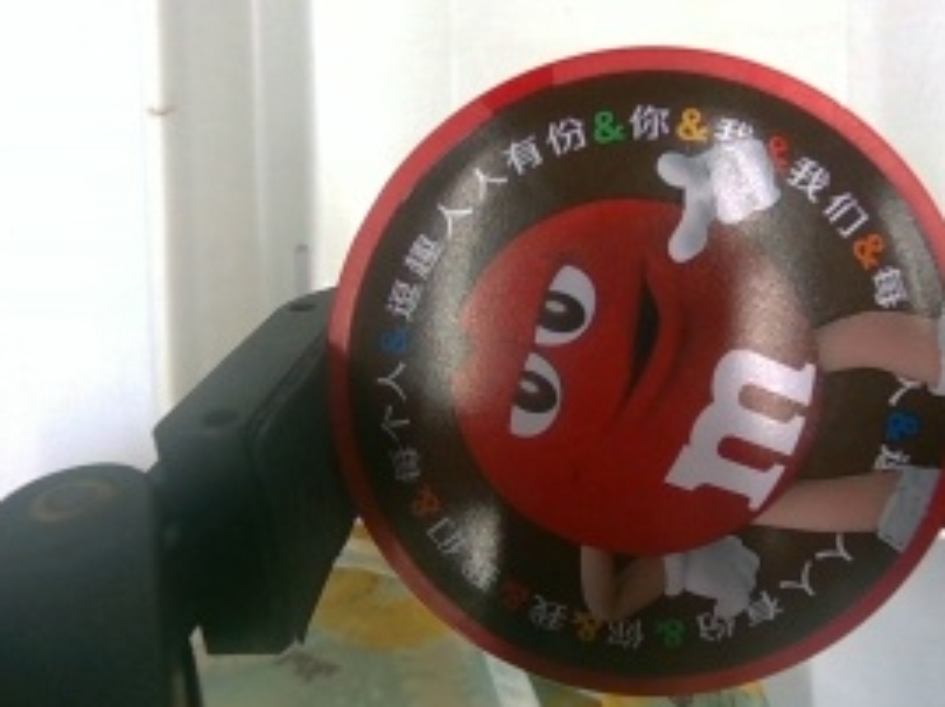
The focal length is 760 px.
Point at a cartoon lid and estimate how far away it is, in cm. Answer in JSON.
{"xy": [656, 341], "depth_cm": 8.0}
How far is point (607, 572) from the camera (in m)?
0.085
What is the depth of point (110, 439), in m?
0.208
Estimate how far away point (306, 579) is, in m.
0.081
